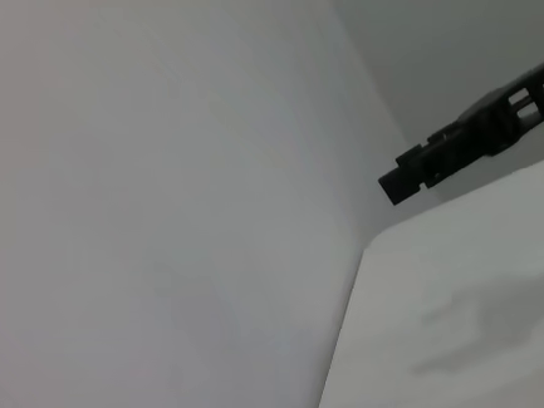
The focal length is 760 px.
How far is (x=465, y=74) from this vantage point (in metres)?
0.896

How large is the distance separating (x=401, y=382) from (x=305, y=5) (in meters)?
0.485

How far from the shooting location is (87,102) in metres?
0.460

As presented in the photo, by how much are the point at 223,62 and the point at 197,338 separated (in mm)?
258

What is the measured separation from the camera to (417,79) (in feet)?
2.988

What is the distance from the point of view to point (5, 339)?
1.159 ft

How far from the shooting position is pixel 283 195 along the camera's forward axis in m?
0.663

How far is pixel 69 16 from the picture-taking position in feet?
1.544

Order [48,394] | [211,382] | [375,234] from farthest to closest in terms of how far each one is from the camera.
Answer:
[375,234] > [211,382] > [48,394]

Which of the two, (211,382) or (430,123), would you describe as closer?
(211,382)

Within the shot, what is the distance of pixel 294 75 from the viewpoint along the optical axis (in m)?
0.771

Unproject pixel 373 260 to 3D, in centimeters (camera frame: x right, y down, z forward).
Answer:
(9.6, 5.4, 72.1)

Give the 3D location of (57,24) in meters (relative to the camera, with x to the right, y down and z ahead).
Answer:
(-0.126, -0.105, 0.458)

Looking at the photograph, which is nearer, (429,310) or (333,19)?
(429,310)

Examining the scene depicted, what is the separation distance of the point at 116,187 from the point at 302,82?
370 millimetres

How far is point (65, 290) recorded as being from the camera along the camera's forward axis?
393mm

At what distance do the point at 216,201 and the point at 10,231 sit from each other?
201 mm

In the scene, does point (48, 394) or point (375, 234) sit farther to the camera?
point (375, 234)

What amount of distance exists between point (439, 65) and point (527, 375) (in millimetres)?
508

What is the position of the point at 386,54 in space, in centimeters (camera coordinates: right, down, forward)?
(13.4, -17.6, 90.7)

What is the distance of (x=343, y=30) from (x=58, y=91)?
1.728 ft

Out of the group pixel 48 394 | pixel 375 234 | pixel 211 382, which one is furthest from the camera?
pixel 375 234

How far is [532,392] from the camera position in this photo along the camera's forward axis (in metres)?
0.451
